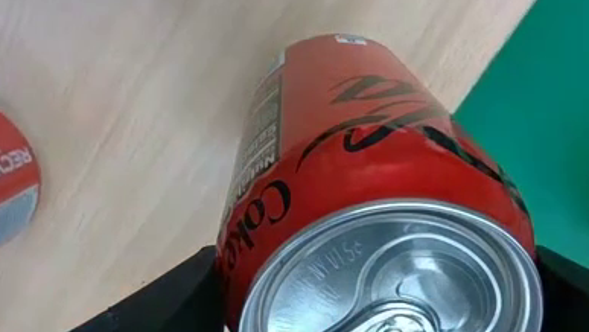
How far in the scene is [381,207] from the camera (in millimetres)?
78

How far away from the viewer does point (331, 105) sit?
0.103 metres

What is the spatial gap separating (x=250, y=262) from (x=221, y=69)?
0.417ft

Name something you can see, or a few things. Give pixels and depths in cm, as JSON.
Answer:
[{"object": "red cola can", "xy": [384, 297], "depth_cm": 8.8}]

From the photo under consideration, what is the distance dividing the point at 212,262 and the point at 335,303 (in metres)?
0.025

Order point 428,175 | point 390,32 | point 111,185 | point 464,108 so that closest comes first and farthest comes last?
1. point 428,175
2. point 390,32
3. point 111,185
4. point 464,108

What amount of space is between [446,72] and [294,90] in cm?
9.5

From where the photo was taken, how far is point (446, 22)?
0.190 m

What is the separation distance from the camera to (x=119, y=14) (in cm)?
19.6

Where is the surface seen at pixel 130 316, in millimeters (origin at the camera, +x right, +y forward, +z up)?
(-24, 73, -22)

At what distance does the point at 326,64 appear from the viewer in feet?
0.444

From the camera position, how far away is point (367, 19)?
0.628ft

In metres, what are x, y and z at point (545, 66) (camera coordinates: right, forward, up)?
(0.123, 0.235, 0.049)

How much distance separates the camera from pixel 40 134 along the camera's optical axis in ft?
0.688

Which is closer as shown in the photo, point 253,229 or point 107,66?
point 253,229

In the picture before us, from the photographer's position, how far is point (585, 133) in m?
0.242

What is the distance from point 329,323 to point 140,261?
6.07 inches
